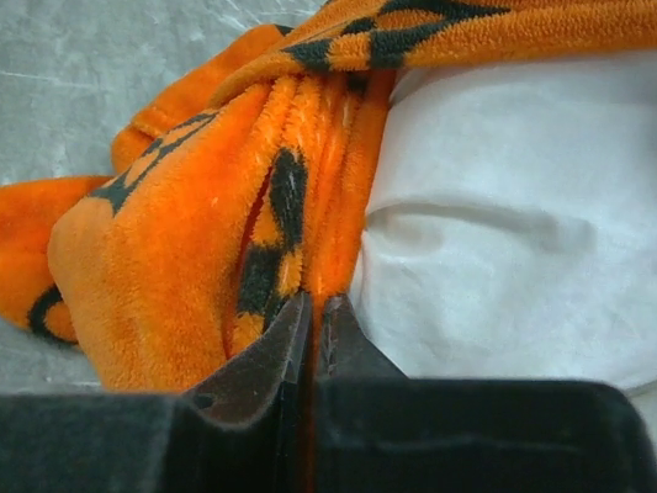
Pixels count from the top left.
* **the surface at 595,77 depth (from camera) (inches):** 5.0
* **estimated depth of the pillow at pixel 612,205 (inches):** 4.7
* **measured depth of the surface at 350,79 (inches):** 6.2
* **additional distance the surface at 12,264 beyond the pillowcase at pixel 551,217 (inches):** 3.3
